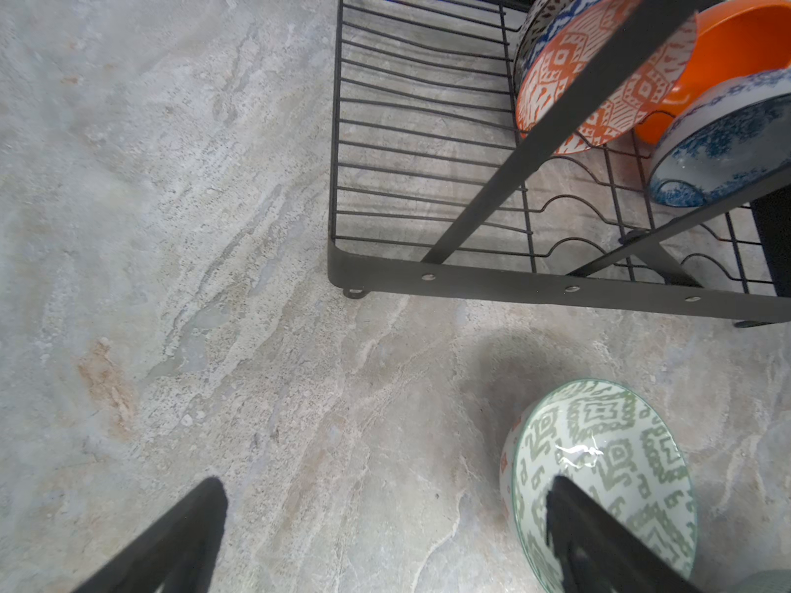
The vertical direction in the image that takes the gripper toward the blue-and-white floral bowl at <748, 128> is up.
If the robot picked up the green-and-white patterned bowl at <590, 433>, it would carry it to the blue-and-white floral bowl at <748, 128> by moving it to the right in the frame.
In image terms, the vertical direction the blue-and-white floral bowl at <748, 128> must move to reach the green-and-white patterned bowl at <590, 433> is down.
